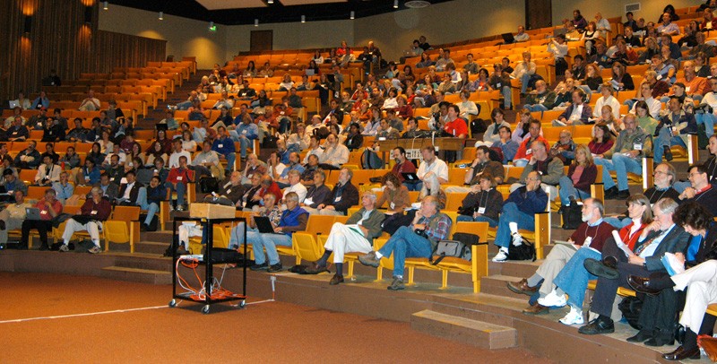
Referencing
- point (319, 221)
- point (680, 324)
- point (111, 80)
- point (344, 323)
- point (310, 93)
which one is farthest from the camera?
point (111, 80)

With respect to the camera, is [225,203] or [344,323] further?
[225,203]

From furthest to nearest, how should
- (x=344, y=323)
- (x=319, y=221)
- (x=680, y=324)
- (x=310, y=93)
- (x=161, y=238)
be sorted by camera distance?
1. (x=310, y=93)
2. (x=161, y=238)
3. (x=319, y=221)
4. (x=344, y=323)
5. (x=680, y=324)

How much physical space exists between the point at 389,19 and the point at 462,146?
12.3m

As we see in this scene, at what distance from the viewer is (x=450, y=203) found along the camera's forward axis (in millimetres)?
7594

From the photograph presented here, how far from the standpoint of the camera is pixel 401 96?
41.1 feet

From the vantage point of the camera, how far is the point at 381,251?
21.7 ft

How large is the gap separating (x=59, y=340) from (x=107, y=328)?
18.4 inches

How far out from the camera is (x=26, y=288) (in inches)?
321

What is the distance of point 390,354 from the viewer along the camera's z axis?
498 cm

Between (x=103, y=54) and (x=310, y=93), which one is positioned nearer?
(x=310, y=93)

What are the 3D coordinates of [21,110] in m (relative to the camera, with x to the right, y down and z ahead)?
(-7.30, -1.54, 15.28)

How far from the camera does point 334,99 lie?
49.3 feet

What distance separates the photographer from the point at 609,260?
179 inches

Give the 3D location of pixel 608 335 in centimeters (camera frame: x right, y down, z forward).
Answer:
(157, 97, 446)

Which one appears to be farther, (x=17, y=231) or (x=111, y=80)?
(x=111, y=80)

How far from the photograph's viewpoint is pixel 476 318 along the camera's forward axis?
5551mm

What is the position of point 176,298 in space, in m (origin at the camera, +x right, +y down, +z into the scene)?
(-1.76, 1.12, 6.84)

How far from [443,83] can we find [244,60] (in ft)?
30.1

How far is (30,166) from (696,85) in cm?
1086

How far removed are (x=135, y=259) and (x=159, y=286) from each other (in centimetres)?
96

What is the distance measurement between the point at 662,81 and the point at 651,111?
2.88 ft

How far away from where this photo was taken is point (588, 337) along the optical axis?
4.55m
